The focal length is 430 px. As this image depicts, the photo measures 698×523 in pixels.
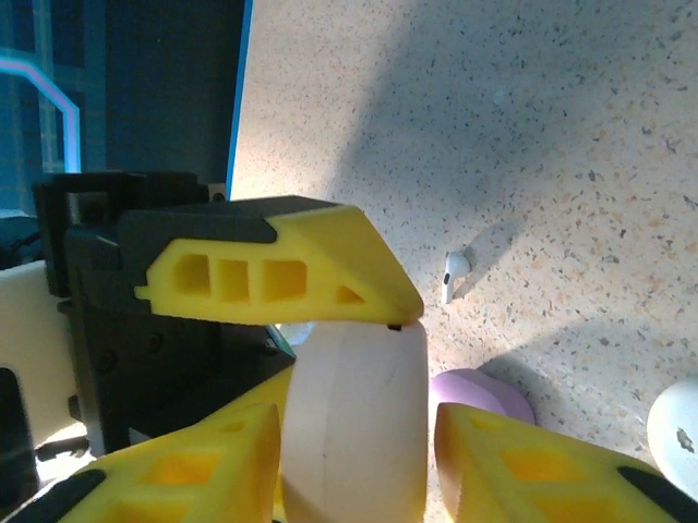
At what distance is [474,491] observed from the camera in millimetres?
66

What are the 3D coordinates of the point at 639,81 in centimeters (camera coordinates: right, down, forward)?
(11.9, -7.6, 17.4)

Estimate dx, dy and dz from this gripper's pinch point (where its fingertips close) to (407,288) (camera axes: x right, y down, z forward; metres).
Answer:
(0.012, -0.029, 0.006)

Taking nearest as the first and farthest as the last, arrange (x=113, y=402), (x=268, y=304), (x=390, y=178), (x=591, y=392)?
(x=268, y=304), (x=113, y=402), (x=591, y=392), (x=390, y=178)

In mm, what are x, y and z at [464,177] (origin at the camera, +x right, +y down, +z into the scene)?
(68, -53, 256)

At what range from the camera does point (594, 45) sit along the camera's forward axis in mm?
189

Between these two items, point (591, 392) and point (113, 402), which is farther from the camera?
point (591, 392)

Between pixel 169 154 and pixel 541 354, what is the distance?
2.009 ft

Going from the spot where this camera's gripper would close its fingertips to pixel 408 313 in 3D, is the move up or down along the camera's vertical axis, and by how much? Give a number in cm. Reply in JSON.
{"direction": "up", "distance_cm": 2.4}

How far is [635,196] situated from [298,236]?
6.17 inches

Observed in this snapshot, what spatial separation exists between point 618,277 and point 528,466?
0.143 meters

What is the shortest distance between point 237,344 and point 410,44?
244 millimetres

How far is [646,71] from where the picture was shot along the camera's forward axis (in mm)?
172

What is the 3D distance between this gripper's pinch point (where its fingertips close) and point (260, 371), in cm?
6.4

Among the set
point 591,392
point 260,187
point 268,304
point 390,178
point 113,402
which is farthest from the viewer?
point 260,187

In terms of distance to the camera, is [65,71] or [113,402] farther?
[65,71]

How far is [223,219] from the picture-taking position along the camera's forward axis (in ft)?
0.308

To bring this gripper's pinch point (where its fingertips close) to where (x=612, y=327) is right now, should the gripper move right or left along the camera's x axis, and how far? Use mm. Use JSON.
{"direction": "right", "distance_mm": 113}

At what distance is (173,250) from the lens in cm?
9.8

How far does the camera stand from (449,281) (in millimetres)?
252

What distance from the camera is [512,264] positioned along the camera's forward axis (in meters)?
0.229

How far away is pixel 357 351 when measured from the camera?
0.281 feet

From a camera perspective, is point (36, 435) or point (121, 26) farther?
point (121, 26)

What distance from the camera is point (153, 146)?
2.074ft

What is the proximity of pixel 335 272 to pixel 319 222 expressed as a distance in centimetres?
1.3

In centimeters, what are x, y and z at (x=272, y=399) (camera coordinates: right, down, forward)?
(-1.9, 3.3, 10.6)

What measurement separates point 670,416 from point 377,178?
9.29 inches
